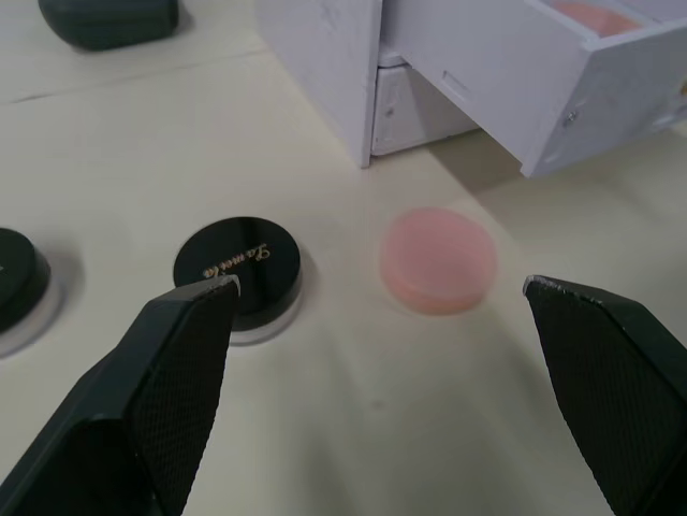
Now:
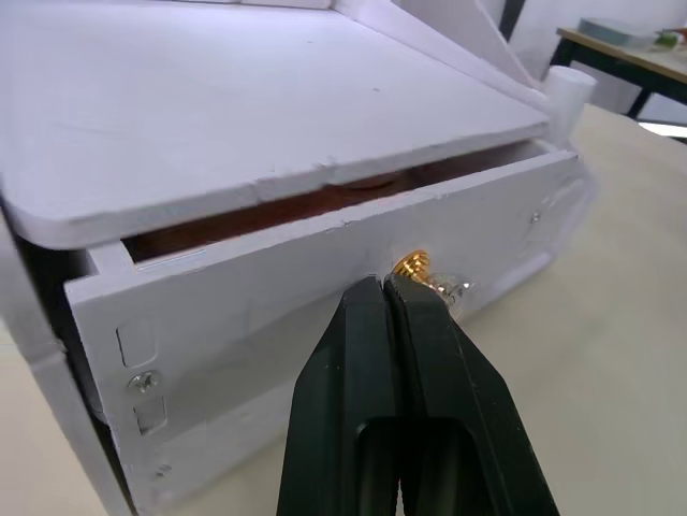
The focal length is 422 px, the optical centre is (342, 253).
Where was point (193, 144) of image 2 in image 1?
out of view
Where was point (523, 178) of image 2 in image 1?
out of view
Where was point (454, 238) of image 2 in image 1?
out of view
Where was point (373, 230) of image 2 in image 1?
out of view
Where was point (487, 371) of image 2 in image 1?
on the gripper
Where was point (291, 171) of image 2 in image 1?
out of view
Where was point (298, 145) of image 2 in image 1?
out of view
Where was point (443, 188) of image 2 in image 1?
out of view
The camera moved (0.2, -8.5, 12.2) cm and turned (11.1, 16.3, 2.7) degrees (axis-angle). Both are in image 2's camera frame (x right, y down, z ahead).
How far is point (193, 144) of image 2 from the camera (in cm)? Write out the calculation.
Same point in image 1: out of view, so can't triangulate
Depth ~ 8.9 cm
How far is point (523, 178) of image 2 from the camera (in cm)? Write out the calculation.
Same point in image 1: out of view, so can't triangulate
Depth ~ 13.3 cm
